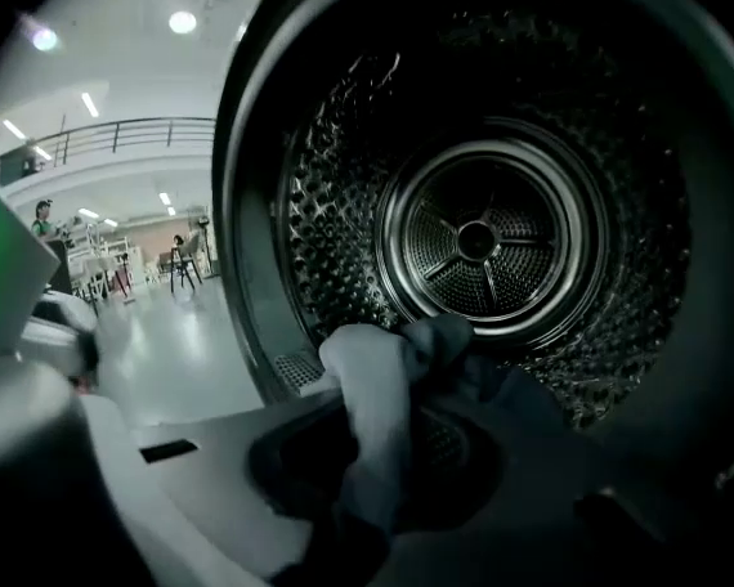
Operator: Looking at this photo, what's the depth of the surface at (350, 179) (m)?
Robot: About 0.44m
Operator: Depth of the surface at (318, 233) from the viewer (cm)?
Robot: About 44cm
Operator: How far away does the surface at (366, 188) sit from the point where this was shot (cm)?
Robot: About 49cm
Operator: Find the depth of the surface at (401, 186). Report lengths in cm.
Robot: About 50cm
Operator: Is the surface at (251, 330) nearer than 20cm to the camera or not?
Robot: No
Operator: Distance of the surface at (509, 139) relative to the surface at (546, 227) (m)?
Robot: About 0.21m
